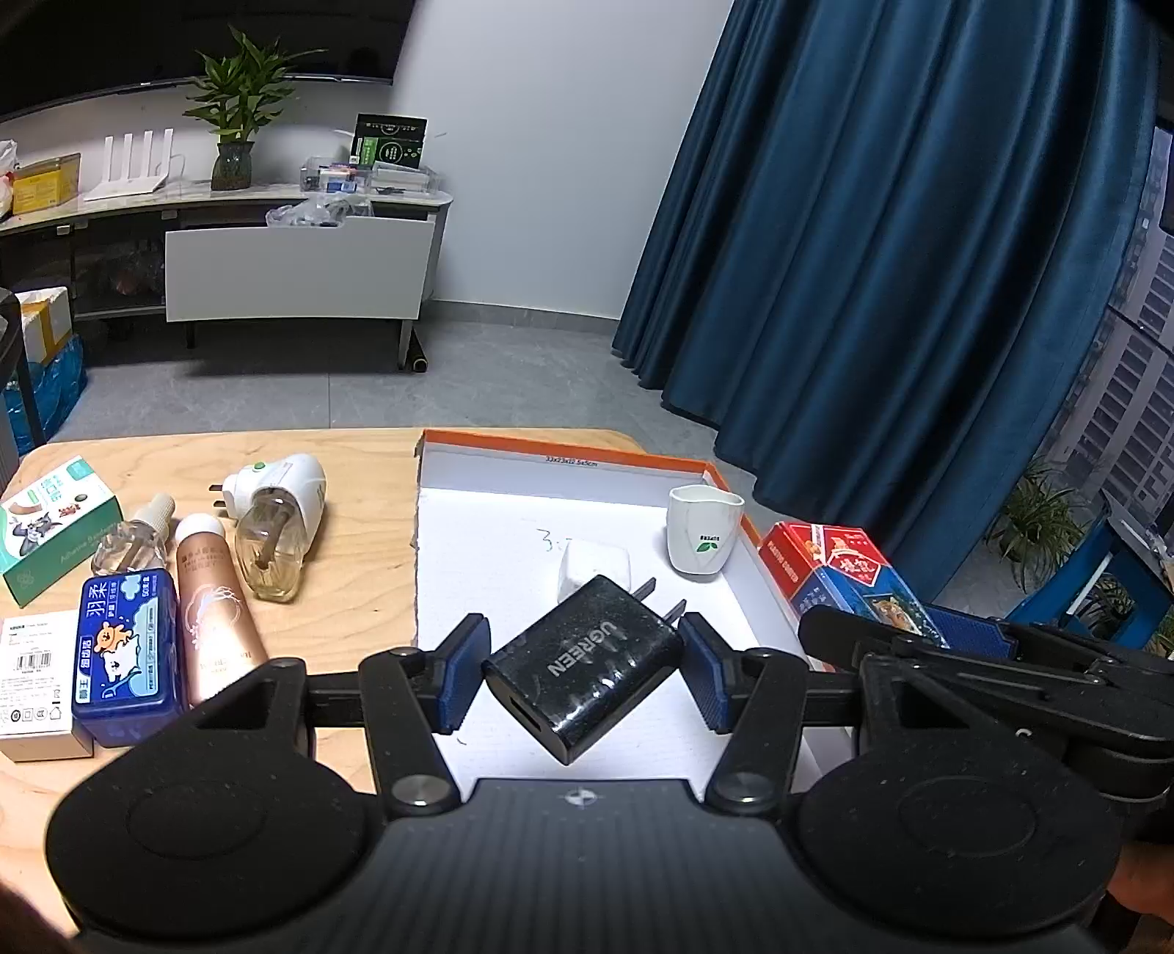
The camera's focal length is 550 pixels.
(1) Advising a photographer using on-camera flash on two matching objects: which risks being underexposed, the charger or the cup?
Solution: The cup
(2) If the charger were put where the cup is and the cup where the charger is, would the cup be moving toward the camera?
Solution: Yes
